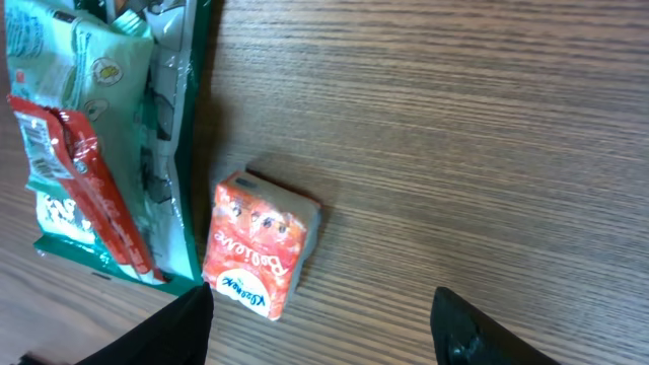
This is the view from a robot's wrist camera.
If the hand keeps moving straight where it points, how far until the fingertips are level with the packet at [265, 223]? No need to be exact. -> around 0.07 m
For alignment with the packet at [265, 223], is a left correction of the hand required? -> yes
